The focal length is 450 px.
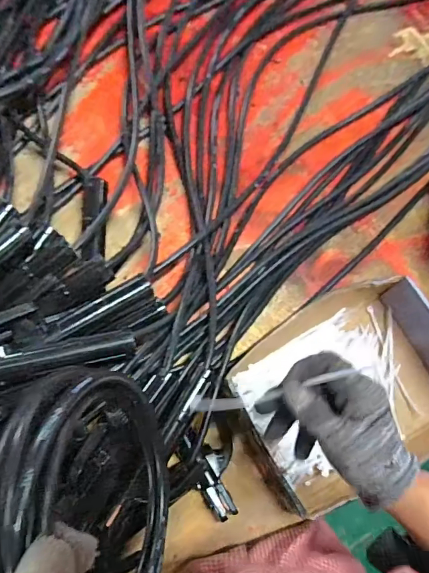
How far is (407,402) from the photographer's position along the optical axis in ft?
1.72

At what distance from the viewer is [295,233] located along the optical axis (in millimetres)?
590

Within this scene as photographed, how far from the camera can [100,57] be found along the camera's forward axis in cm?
66.1

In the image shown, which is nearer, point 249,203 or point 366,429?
point 366,429

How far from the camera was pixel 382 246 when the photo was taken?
23.36 inches

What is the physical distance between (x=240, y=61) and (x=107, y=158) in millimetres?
214

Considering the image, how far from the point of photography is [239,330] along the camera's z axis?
20.13 inches

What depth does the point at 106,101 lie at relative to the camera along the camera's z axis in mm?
649

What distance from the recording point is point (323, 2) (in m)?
0.70

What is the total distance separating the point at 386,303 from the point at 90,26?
49.6cm

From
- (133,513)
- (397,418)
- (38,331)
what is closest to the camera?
(133,513)

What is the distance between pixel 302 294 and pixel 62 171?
0.33 m

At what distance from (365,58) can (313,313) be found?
375mm

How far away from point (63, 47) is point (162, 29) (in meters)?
0.13

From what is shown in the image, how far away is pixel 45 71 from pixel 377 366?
52.1cm

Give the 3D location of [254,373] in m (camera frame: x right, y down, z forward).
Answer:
(0.046, 0.107, 0.512)

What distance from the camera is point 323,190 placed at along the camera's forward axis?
24.14 inches

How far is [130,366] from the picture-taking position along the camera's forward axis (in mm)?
459

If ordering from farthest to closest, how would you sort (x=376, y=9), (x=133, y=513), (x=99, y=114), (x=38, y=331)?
(x=376, y=9) > (x=99, y=114) > (x=38, y=331) > (x=133, y=513)

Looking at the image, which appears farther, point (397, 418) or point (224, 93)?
point (224, 93)

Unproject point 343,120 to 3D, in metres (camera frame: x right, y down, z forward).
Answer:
(0.164, -0.194, 0.654)

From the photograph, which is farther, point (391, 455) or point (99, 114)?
point (99, 114)

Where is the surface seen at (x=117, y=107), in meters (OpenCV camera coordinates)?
(-0.124, -0.208, 0.647)
